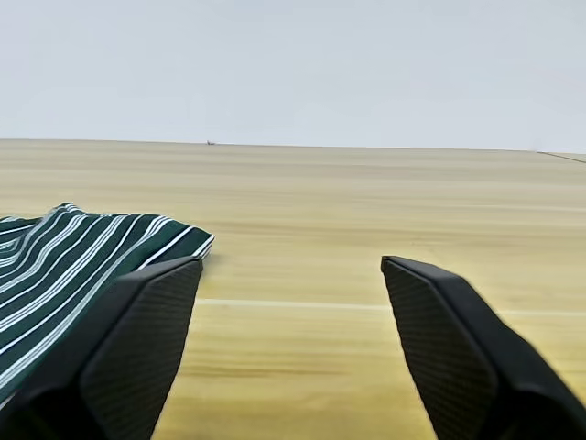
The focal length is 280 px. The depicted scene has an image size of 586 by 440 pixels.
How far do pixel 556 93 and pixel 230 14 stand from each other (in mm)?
708

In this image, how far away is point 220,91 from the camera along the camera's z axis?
0.659m

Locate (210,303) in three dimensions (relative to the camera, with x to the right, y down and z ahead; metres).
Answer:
(-0.052, 0.042, 0.173)

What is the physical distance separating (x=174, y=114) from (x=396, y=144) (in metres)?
0.552

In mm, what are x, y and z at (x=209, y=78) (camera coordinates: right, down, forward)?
(-198, -367, 647)

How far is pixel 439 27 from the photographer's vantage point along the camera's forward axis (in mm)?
555

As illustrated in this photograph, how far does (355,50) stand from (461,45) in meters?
0.213

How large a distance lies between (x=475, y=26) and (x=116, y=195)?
717 millimetres

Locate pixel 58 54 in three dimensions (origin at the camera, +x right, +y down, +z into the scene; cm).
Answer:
(-55.6, -42.8, 64.2)

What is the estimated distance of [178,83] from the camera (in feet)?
2.165

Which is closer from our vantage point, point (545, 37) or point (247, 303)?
point (247, 303)

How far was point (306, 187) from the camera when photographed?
0.405 metres

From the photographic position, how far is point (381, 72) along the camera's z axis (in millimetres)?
607

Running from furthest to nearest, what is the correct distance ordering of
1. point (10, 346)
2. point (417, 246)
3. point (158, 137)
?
1. point (158, 137)
2. point (417, 246)
3. point (10, 346)

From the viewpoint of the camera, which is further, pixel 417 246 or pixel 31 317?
pixel 417 246

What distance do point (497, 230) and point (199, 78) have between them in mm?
670

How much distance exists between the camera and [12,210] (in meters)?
0.304

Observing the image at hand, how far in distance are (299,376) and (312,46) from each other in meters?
0.665

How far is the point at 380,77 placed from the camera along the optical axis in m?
0.612

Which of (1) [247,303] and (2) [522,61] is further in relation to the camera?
(2) [522,61]

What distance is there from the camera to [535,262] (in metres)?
0.224

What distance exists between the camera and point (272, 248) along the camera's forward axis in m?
0.241

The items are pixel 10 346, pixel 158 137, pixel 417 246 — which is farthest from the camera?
pixel 158 137
